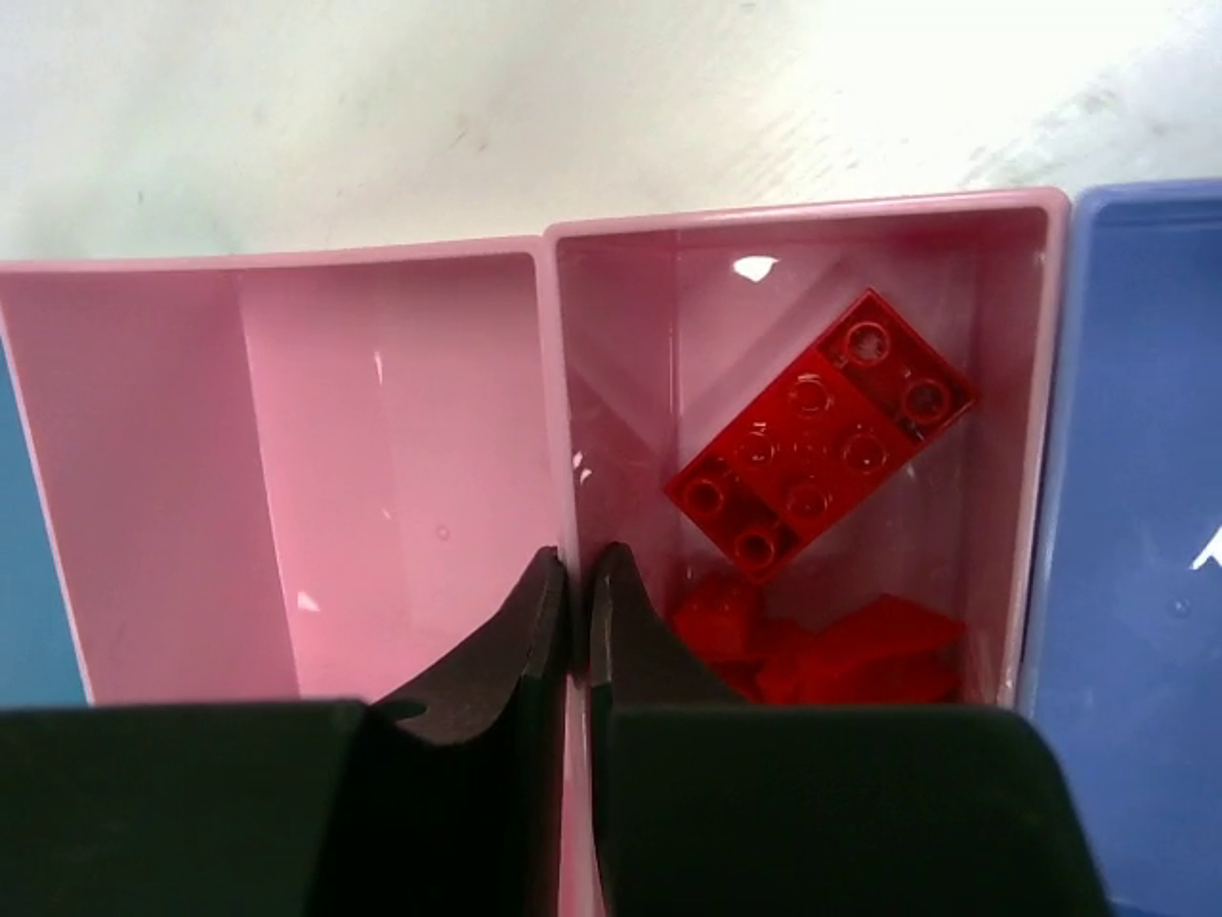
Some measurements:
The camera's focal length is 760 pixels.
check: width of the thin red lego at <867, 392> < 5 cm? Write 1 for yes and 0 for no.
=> 1
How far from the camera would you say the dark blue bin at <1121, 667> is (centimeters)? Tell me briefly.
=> The z-distance from the camera to the dark blue bin at <1121, 667> is 16 cm.
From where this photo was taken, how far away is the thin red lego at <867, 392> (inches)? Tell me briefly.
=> Looking through the camera, the thin red lego at <867, 392> is about 6 in away.
